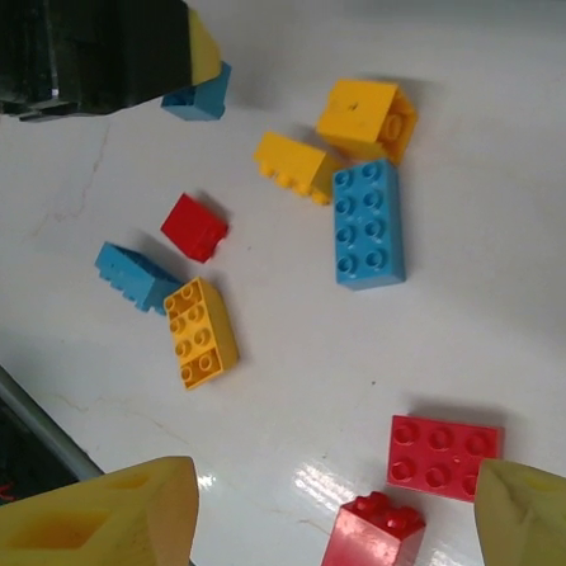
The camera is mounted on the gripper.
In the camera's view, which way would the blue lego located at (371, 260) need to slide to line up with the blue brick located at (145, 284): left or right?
left
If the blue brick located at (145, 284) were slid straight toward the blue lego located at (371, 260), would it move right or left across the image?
right
